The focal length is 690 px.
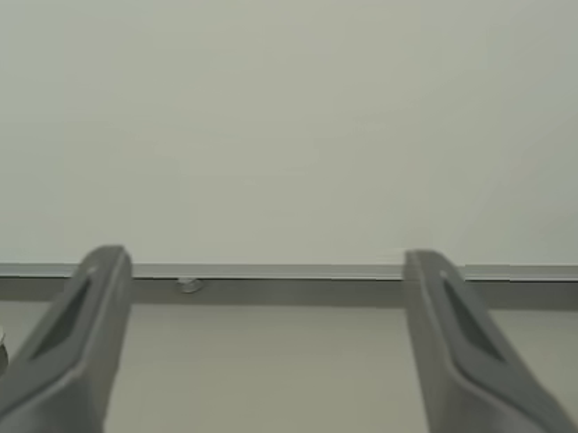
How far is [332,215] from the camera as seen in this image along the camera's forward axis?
67.0 cm

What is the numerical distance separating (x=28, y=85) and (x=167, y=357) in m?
0.314

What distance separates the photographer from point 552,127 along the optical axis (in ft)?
1.947

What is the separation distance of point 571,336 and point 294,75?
0.382 metres

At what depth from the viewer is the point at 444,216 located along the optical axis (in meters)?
0.658

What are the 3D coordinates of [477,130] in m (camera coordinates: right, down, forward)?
(0.163, -0.075, 0.602)

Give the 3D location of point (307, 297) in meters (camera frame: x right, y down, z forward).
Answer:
(0.021, 0.092, 0.776)

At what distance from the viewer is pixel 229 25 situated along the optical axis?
57.1 centimetres

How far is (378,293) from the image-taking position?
773 mm

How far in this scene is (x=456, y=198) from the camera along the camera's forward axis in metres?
0.645

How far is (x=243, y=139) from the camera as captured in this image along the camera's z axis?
2.073 ft

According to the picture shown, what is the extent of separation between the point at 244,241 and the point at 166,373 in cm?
16.0

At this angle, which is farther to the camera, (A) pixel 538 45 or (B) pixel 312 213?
(B) pixel 312 213

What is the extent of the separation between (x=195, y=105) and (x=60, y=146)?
0.150 meters

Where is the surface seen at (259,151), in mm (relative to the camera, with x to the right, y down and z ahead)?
(-27, -61, 638)

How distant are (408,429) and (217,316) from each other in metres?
0.248

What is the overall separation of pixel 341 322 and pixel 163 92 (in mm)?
312

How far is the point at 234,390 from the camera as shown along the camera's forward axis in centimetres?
67.6

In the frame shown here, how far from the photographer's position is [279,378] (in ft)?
2.241
